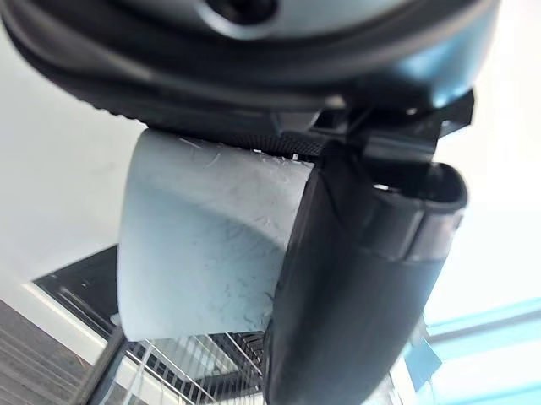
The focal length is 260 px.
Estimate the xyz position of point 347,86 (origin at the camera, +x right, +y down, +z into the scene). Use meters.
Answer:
(0.011, -0.022, 0.046)

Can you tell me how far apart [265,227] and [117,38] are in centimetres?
5.6

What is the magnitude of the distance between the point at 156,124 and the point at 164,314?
58 millimetres

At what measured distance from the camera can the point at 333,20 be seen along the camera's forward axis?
0.039 m

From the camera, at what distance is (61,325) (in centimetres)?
59.7

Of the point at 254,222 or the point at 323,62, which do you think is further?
the point at 254,222

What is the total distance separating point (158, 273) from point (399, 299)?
0.067 m

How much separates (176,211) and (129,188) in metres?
0.015

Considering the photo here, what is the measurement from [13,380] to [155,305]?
78.2 centimetres

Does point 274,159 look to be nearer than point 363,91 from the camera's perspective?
No

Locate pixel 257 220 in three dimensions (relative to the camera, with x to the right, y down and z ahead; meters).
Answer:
(-0.008, 0.003, 0.081)

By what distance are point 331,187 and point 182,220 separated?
4.8 cm

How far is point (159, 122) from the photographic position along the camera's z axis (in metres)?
0.067

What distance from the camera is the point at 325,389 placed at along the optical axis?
0.210ft

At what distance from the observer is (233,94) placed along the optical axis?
4.6 cm

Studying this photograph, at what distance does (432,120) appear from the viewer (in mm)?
53

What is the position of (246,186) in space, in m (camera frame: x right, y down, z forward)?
(-0.012, -0.008, 0.081)

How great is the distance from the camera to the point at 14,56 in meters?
0.298

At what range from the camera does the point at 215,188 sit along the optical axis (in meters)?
0.079

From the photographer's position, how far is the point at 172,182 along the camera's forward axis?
77mm

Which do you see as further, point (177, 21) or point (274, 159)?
point (274, 159)
